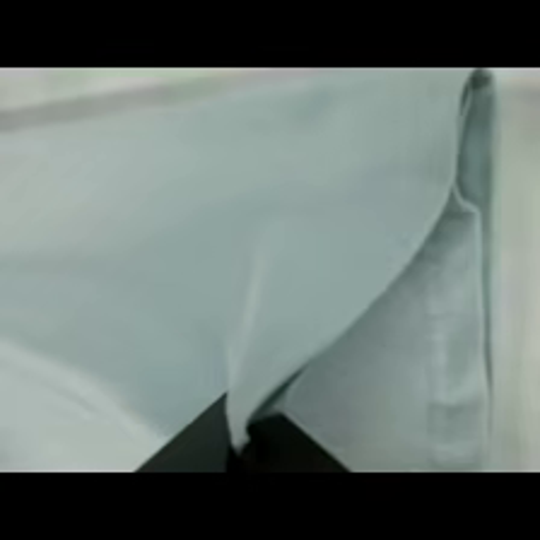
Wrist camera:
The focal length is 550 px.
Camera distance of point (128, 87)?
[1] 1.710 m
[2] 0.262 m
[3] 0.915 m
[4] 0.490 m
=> 2
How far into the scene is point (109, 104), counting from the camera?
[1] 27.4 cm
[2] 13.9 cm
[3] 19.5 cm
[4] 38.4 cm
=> 1
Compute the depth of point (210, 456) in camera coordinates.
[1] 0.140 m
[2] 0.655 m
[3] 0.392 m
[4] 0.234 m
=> 1
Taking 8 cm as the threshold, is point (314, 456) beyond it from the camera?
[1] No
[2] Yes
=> 2
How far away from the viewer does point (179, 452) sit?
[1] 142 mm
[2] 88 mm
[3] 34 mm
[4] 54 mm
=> 1
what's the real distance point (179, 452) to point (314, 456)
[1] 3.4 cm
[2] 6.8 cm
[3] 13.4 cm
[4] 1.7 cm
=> 1
